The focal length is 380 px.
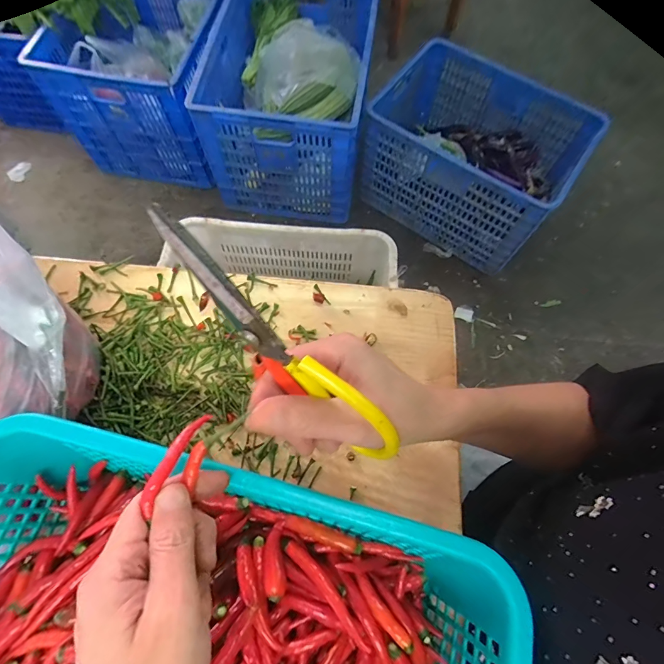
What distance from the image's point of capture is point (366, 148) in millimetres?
1222

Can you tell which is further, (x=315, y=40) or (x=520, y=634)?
(x=315, y=40)

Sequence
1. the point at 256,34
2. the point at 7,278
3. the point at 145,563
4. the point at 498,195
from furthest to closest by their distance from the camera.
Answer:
the point at 256,34 > the point at 498,195 > the point at 7,278 > the point at 145,563

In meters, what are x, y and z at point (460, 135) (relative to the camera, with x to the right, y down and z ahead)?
(0.488, -0.745, 1.444)

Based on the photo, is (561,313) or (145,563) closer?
(145,563)

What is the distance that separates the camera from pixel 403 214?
134.8cm

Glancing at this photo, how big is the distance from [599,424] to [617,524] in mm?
129

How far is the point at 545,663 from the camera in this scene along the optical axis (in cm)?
22.3

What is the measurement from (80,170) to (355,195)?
1068 mm

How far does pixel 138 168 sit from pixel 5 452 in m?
1.42

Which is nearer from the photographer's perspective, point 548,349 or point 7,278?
point 7,278

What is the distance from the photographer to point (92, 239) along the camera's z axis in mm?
1344

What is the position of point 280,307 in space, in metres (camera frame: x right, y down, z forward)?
(-0.057, -0.027, 0.424)

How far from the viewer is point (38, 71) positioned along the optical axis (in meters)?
1.10

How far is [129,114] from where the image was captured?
1.19 m

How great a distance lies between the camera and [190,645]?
17.6 cm

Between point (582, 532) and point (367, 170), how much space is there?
4.095 feet

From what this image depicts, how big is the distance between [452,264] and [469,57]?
2.080 ft

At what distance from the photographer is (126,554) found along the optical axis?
0.20 m

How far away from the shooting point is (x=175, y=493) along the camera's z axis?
8.58 inches

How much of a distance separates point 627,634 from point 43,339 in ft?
1.41

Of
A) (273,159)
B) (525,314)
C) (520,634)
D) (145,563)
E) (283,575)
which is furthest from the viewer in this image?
(525,314)

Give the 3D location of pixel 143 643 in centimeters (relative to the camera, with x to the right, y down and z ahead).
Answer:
(-8.4, 13.8, 16.9)
